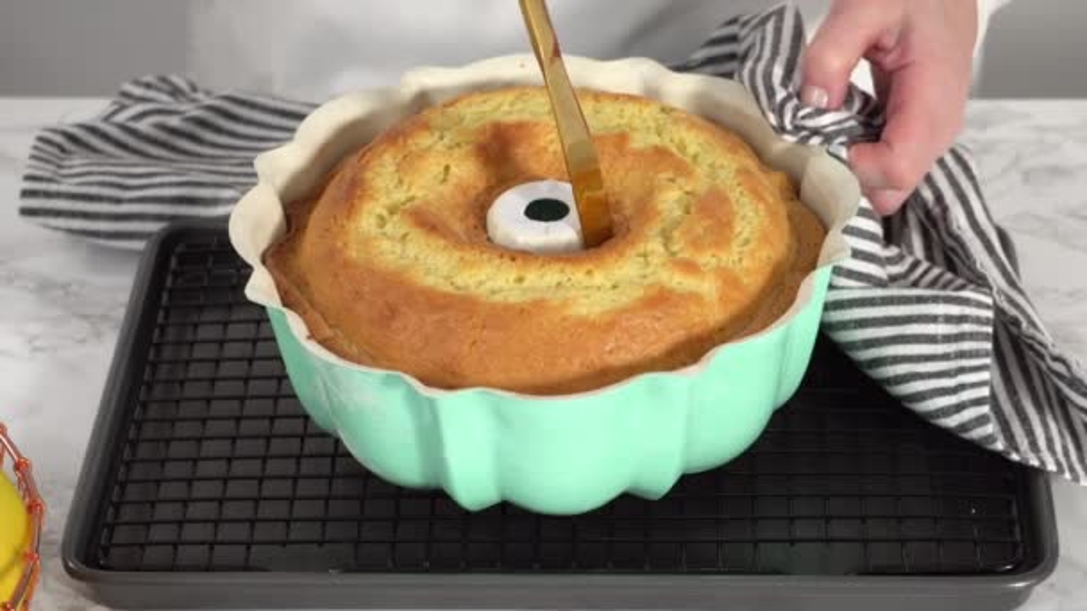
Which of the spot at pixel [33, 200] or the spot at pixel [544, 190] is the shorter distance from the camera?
The spot at pixel [544, 190].
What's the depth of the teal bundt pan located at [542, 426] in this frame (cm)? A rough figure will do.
93 cm.
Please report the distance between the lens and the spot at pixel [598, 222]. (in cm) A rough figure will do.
99 cm.
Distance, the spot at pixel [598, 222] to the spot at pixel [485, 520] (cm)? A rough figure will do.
14 cm.
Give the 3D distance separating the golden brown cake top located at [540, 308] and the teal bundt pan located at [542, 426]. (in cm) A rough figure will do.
5 cm.
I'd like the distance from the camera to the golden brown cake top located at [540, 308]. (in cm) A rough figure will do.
95 cm.
